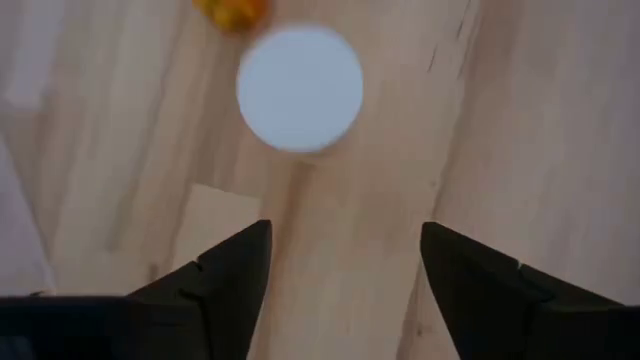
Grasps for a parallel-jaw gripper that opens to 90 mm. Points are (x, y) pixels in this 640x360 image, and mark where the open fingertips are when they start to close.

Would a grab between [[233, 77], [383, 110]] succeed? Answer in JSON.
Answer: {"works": true}

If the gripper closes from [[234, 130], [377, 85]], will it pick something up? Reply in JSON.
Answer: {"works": true}

